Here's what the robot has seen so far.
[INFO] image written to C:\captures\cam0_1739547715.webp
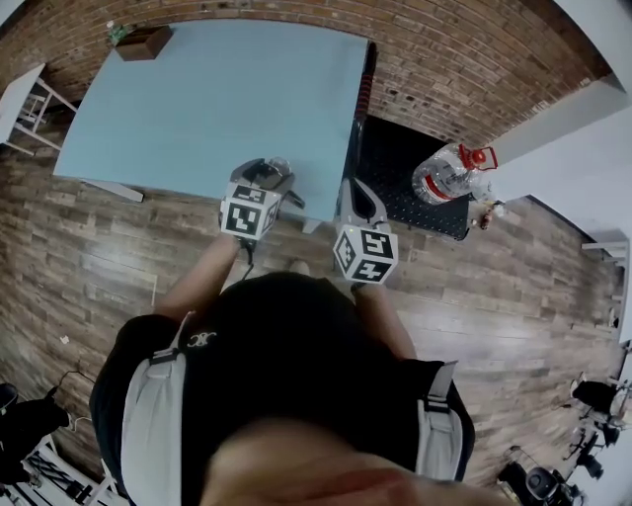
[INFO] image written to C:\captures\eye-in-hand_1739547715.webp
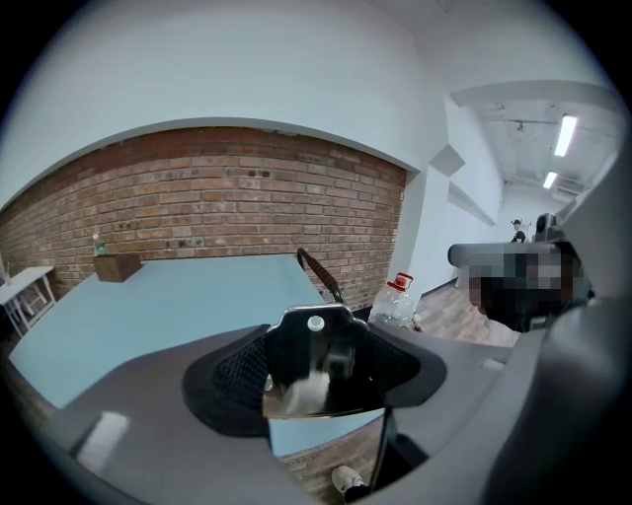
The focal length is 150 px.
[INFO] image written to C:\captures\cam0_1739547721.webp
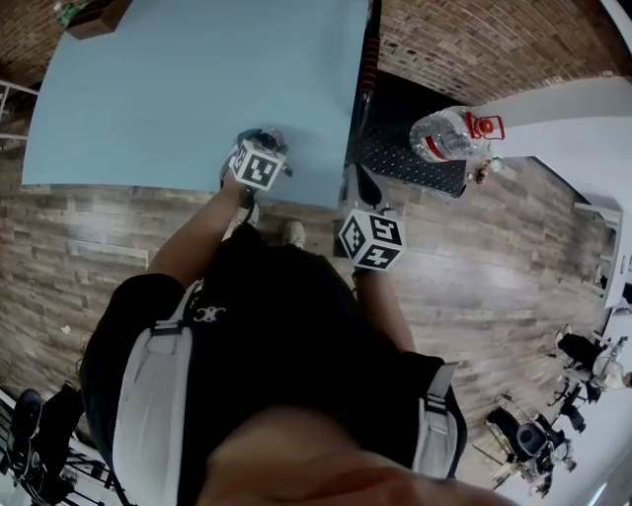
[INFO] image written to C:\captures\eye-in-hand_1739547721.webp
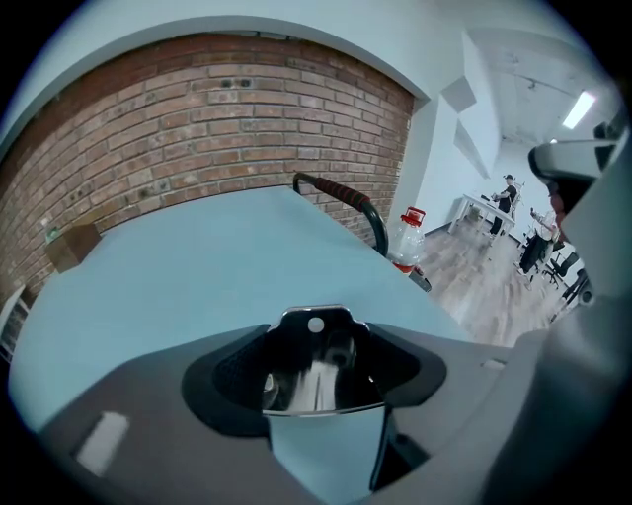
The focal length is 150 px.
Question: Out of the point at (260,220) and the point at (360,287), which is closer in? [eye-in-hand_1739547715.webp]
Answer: The point at (260,220).

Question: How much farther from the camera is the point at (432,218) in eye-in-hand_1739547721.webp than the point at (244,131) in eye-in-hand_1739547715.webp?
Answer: 113.9cm.

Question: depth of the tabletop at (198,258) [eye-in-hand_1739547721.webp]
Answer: Around 24.1cm.

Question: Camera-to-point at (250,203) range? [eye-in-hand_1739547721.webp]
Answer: Around 45.6cm.

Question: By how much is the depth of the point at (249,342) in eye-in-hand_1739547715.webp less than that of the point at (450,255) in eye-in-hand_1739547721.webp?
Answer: 155.1cm.

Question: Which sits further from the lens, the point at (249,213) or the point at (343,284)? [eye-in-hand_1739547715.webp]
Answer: The point at (343,284).

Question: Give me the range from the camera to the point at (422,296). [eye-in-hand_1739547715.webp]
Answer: Around 177.8cm.

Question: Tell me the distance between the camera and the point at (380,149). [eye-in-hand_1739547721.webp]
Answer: Around 77.5cm.

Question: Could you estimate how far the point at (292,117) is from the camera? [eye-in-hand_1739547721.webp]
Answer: Around 48.9cm.

